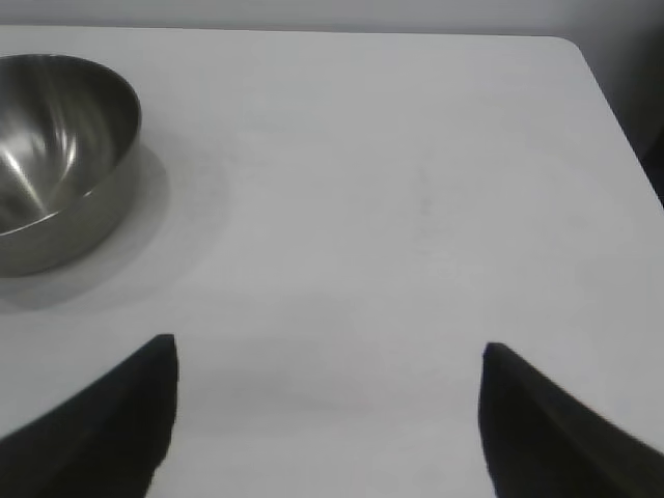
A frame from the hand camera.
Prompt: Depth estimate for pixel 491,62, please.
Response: Measured from the camera, pixel 491,62 is 0.650 m away.

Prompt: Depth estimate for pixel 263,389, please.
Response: Measured from the camera, pixel 263,389 is 0.367 m away.

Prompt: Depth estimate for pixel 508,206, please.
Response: Measured from the camera, pixel 508,206 is 0.487 m away.

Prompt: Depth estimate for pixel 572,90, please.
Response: Measured from the camera, pixel 572,90 is 0.611 m away.

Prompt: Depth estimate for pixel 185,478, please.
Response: Measured from the camera, pixel 185,478 is 0.329 m away.

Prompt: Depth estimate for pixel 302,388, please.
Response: Measured from the camera, pixel 302,388 is 0.368 m away.

